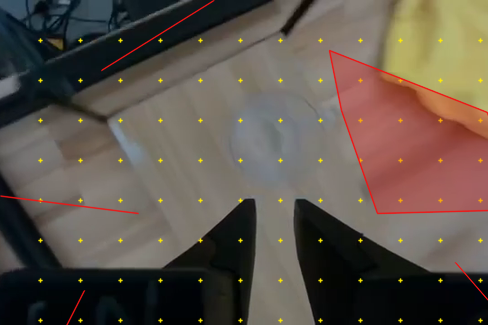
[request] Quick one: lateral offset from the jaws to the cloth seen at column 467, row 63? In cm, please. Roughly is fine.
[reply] 25 right
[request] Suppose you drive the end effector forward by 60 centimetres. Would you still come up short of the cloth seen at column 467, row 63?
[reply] No
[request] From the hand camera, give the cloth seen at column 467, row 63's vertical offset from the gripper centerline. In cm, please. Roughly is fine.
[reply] 5 up
